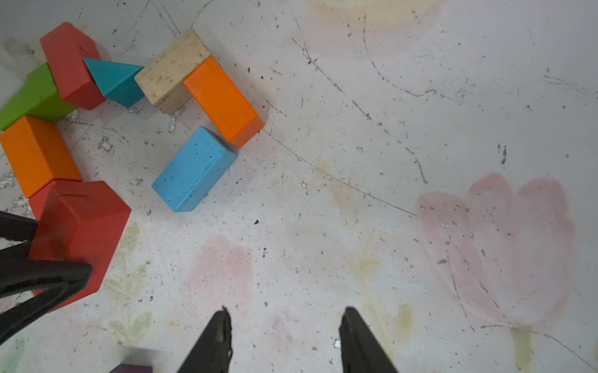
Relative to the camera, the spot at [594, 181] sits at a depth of 0.218 m.
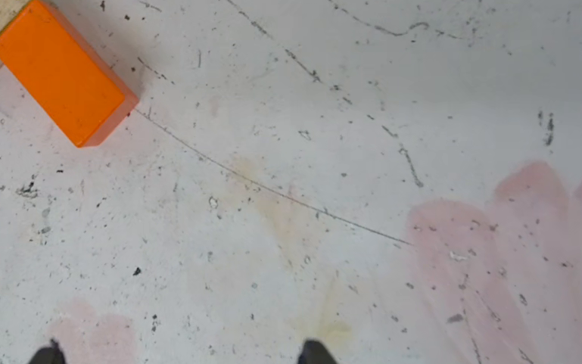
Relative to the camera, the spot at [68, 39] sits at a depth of 0.199 m.
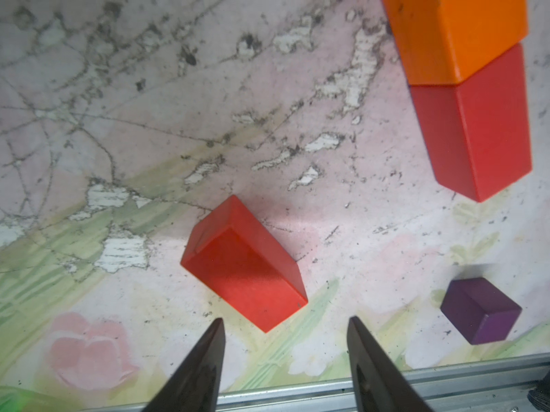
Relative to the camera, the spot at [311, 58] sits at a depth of 0.100 m.
